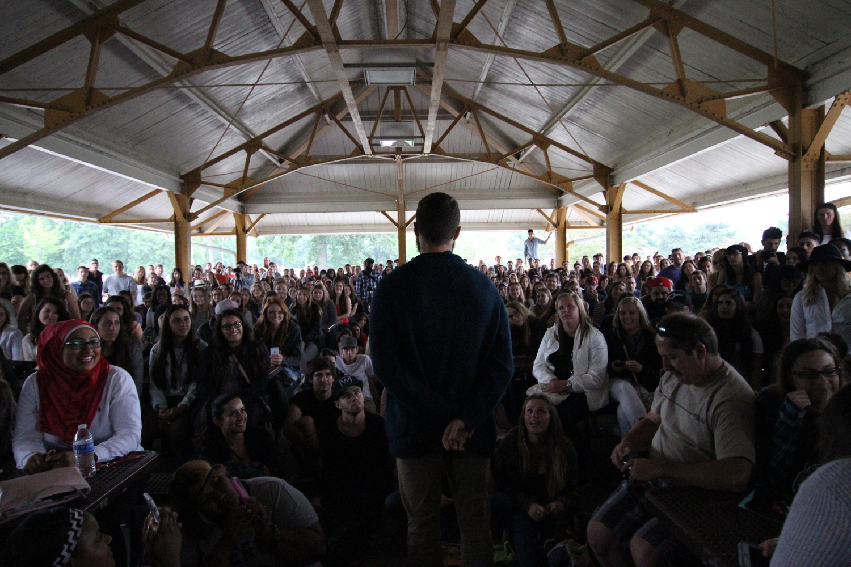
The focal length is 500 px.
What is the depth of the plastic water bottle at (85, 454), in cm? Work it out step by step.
Edge pixels: (80, 424), (86, 478)
Physical size ~ 22.0 cm
Size in the image = sqrt((86 - 80)**2 + (478 - 424)**2) = 54 px
Distance = focal length * physical size / size in the image = 500 * 22.0 / 54 = 203.7 cm
